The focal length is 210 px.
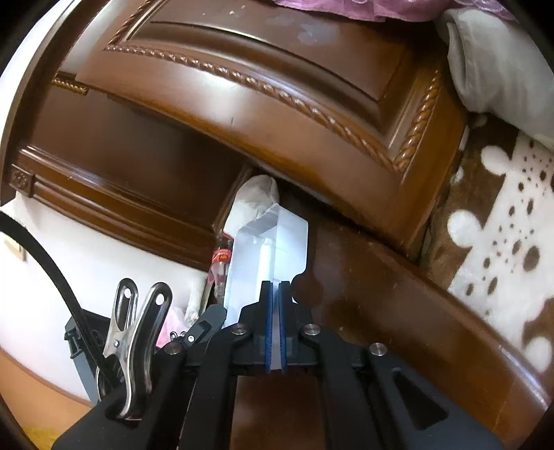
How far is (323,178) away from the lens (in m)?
0.117

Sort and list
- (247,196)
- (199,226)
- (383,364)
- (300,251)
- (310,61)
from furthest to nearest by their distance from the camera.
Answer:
(199,226) → (247,196) → (300,251) → (310,61) → (383,364)

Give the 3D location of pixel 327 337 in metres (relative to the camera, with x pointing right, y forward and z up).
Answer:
(0.019, 0.072, -0.040)

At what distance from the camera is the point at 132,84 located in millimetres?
103

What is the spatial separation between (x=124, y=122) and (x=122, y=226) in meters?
0.142

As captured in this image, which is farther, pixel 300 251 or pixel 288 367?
pixel 300 251

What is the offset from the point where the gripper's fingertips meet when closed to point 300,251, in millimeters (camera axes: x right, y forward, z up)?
(15, 17, 23)

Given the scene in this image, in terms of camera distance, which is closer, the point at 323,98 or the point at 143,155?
the point at 323,98

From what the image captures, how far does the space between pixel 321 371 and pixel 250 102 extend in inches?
5.30

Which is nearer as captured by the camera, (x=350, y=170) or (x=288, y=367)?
(x=288, y=367)

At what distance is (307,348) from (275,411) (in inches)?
3.91

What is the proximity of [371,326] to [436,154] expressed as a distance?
0.389 feet

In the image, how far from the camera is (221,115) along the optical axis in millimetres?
110

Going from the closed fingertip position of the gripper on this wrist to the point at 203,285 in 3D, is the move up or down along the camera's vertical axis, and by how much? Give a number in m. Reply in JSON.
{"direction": "down", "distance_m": 0.051}

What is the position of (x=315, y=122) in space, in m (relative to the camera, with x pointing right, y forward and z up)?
(0.022, 0.110, 0.063)

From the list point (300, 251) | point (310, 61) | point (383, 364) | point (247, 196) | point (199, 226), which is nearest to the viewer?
point (383, 364)

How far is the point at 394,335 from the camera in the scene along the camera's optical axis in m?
0.082

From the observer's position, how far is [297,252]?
0.477ft

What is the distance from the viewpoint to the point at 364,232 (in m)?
0.128

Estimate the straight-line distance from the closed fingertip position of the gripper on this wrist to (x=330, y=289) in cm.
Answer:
3.3

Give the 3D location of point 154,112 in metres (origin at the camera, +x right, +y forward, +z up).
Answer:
(-0.089, 0.119, 0.087)

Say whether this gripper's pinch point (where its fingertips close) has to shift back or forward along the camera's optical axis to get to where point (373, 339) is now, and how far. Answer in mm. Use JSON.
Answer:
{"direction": "back", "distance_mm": 39}

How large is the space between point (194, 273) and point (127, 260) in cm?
12.4

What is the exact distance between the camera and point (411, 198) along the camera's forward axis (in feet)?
0.381

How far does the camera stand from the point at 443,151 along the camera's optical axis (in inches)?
4.22

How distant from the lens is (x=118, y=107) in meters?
0.182

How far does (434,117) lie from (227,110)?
0.138 metres
